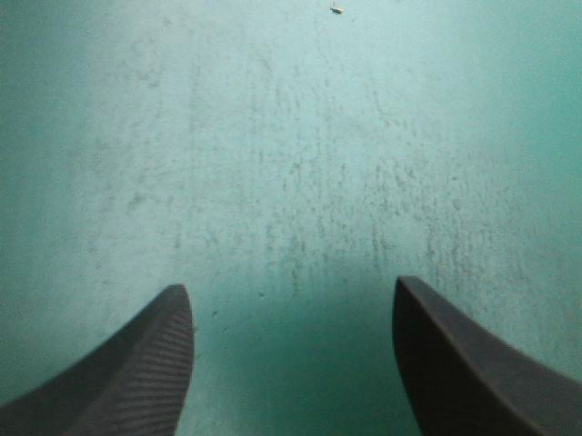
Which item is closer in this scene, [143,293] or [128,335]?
[128,335]

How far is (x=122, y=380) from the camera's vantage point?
7.5 cm

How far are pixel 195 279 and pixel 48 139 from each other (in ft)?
0.365

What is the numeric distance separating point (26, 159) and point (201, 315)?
0.124 metres

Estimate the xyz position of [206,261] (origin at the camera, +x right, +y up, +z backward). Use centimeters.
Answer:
(-4.6, -3.8, -25.8)

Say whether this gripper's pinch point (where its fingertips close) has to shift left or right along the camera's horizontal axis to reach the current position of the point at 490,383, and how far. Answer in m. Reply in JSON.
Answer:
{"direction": "right", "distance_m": 0.030}

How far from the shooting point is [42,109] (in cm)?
25.0

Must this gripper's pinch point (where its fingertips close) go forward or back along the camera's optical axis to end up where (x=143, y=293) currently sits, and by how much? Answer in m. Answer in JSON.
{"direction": "forward", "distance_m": 0.119}

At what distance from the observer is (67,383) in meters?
0.075

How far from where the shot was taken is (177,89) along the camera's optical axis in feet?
0.966

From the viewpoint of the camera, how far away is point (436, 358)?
90 mm

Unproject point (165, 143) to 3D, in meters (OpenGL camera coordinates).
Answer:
(-0.075, 0.032, -0.277)

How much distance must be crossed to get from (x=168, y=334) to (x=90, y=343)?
147mm

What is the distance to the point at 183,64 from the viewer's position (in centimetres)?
30.3

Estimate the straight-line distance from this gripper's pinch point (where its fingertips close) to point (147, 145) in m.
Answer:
0.180

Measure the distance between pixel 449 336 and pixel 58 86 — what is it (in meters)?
0.252

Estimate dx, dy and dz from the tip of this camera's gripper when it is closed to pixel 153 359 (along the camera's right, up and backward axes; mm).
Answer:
(-28, -1, 30)

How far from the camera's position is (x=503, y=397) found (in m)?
0.066

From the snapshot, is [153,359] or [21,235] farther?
[21,235]

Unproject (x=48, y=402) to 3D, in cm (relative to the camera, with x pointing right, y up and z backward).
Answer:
(-3.6, -3.1, -6.9)

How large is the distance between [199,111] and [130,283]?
0.394 feet

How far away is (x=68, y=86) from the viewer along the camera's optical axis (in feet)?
0.858

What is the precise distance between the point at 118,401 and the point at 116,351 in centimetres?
1.3

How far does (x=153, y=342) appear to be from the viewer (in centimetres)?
9.0

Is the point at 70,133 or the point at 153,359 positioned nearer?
the point at 153,359
